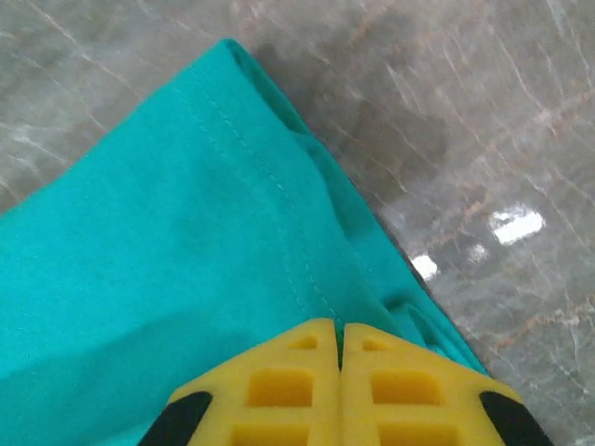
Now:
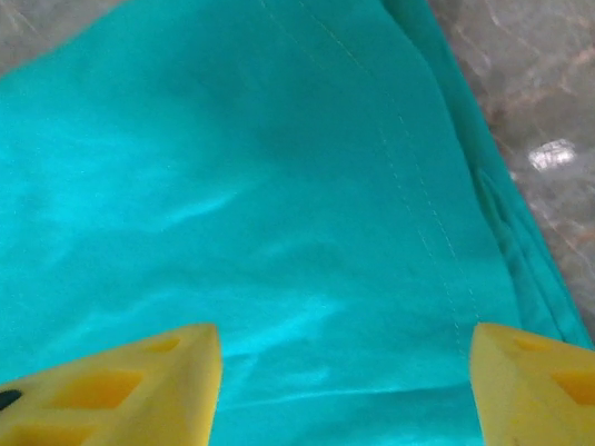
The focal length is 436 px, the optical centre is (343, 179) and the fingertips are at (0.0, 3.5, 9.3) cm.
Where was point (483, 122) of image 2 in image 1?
[405, 263]
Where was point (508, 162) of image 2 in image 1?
[430, 291]
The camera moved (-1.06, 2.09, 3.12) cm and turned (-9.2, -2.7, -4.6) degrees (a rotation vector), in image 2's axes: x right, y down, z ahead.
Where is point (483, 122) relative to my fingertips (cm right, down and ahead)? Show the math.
In image 1: (405, 263)
Lens distortion: small
Corrected for the turn = (405, 263) rotated by (9.2, 2.7, 4.6) degrees = (421, 198)
Parallax in y = 198 - 122 = 76 px
Pixels from centre = 198 - 179 = 19 px
Depth = (focal length * move down - pixels from centre * move ahead) / parallax = (436 * 2.09 - 19 * 3.12) / 76 = (911.24 - 59.28) / 76 = 851.96 / 76 = 11.2 cm
Right of the camera = (x - centre x) * depth / focal length = (483 - 343) * 11.2 / 436 = 3.6 cm
Down from the camera = (y - centre y) * depth / focal length = (122 - 179) * 11.2 / 436 = -1.5 cm
From the fingertips = (right, down, depth) - fingertips = (3.6, -1.5, 11.2) - (0.0, 3.5, 9.3) = (3.6, -5.0, 1.9) cm
Between the fingers? no
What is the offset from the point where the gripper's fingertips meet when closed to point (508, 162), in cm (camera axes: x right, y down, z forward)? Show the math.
In image 1: (430, 291)
Lens distortion: small
Corrected for the turn = (430, 291) rotated by (9.2, 2.7, 4.6) degrees = (442, 227)
Parallax in x = 442 - 508 = -66 px
Pixels from centre = 442 - 343 = 99 px
Depth = (focal length * move right - pixels from centre * move ahead) / parallax = (436 * (-1.06) - 99 * 3.12) / (-66) = (-462.16 - 308.88) / (-66) = -771.04 / (-66) = 11.7 cm
Right of the camera = (x - centre x) * depth / focal length = (508 - 343) * 11.7 / 436 = 4.4 cm
Down from the camera = (y - centre y) * depth / focal length = (162 - 179) * 11.7 / 436 = -0.5 cm
From the fingertips = (right, down, depth) - fingertips = (4.4, -0.5, 11.7) - (0.0, 3.5, 9.3) = (4.4, -4.0, 2.4) cm
Between the fingers? no
